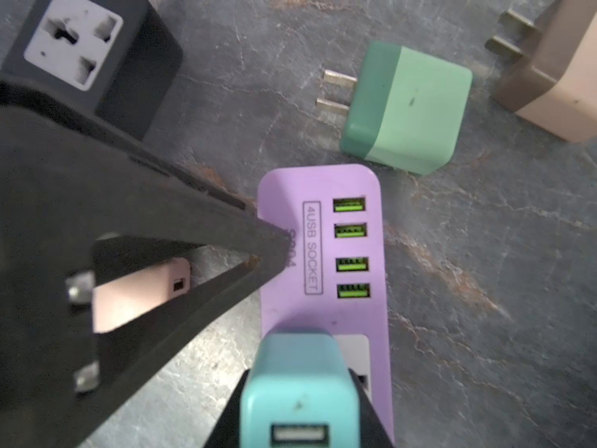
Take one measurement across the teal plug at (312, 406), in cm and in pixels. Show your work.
True size ≈ 2.9 cm
Opposite edges: (239, 406), (360, 406)
Size in pixels = 360 - 239 = 121 px
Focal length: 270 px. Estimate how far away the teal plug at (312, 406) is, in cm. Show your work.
Depth = focal length * true size / size in pixels = 270 * 2.9 / 121 = 6.5 cm
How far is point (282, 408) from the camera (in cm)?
6.3
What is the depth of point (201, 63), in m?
0.145
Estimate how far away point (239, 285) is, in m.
0.089
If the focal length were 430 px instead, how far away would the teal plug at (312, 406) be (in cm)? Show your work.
Depth = focal length * true size / size in pixels = 430 * 2.9 / 121 = 10.3 cm
